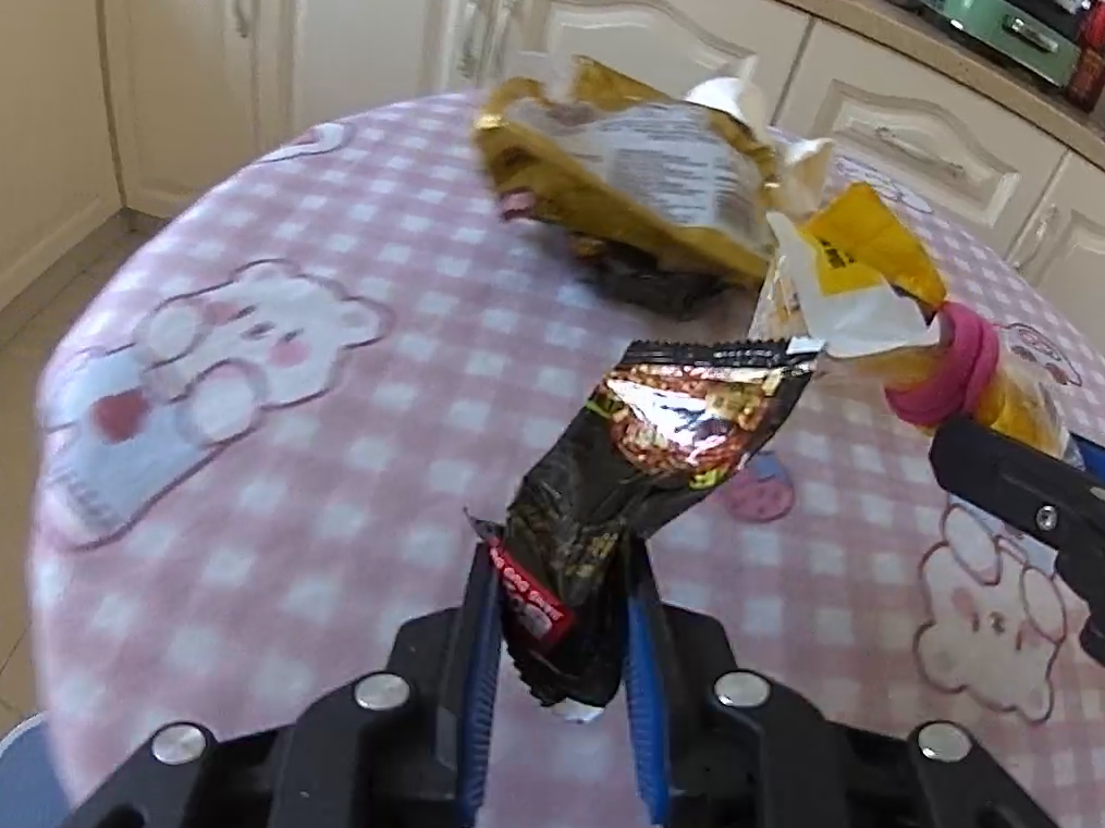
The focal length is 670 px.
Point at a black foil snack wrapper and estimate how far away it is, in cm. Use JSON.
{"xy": [672, 420], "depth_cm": 12.3}
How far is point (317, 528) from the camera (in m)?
0.172
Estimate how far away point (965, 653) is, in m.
0.180
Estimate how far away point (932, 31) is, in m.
0.754
